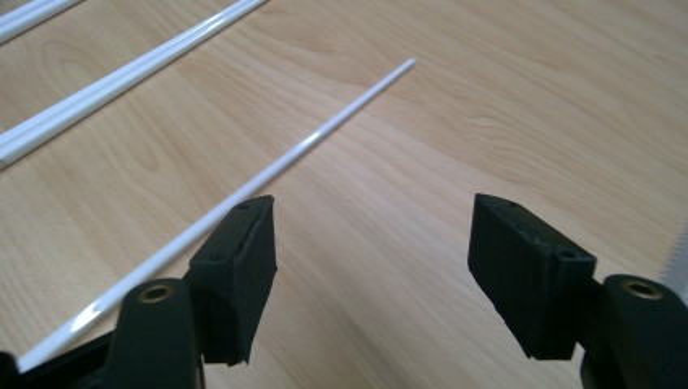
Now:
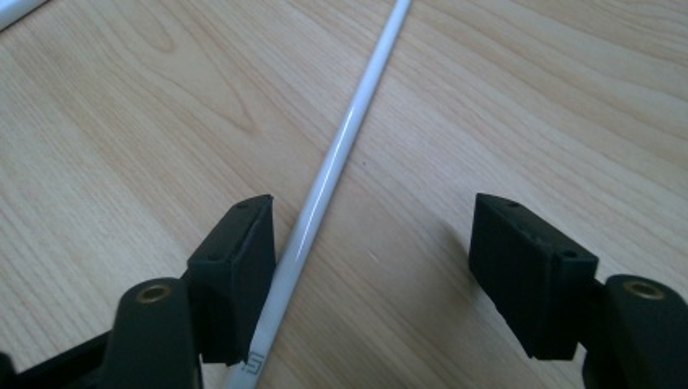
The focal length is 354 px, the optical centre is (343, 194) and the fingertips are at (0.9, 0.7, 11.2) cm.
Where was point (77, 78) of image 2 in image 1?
[83, 189]
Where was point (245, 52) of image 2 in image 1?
[209, 171]
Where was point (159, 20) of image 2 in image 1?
[149, 145]
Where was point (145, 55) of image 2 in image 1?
[135, 172]
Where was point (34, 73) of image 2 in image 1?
[52, 185]
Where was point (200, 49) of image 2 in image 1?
[177, 168]
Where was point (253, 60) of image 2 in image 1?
[214, 177]
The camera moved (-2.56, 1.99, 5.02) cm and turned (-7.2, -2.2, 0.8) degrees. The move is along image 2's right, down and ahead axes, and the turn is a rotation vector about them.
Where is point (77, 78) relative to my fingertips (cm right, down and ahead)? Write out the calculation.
Match in image 1: (83, 189)
Lens distortion: small
Corrected for the turn = (83, 189) rotated by (7.2, 2.2, -0.8) degrees = (101, 148)
Disparity in y = 148 - 78 = 70 px
Pixels from centre = 148 - 194 = -46 px
Depth = (focal length * move down - pixels from centre * move ahead) / disparity = (354 * 1.99 - (-46) * 5.02) / 70 = (704.46 - (-230.92)) / 70 = 935.38 / 70 = 13.4 cm
Right of the camera = (x - centre x) * depth / focal length = (77 - 343) * 13.4 / 354 = -10.1 cm
Down from the camera = (y - centre y) * depth / focal length = (78 - 194) * 13.4 / 354 = -4.4 cm
Offset = (right, down, depth) - fingertips = (-10.1, -4.4, 13.4) - (0.9, 0.7, 11.2) = (-11.0, -5.1, 2.2) cm
Is that point where the fingertips would close? no
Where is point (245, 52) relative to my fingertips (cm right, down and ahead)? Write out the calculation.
Match in image 1: (209, 171)
Lens distortion: small
Corrected for the turn = (209, 171) rotated by (7.2, 2.2, -0.8) degrees = (222, 128)
Disparity in y = 128 - 52 = 76 px
Pixels from centre = 128 - 194 = -66 px
Depth = (focal length * move down - pixels from centre * move ahead) / disparity = (354 * 1.99 - (-66) * 5.02) / 76 = (704.46 - (-331.32)) / 76 = 1035.78 / 76 = 13.6 cm
Right of the camera = (x - centre x) * depth / focal length = (245 - 343) * 13.6 / 354 = -3.8 cm
Down from the camera = (y - centre y) * depth / focal length = (52 - 194) * 13.6 / 354 = -5.5 cm
Offset = (right, down, depth) - fingertips = (-3.8, -5.5, 13.6) - (0.9, 0.7, 11.2) = (-4.7, -6.2, 2.4) cm
Is that point where the fingertips would close? no
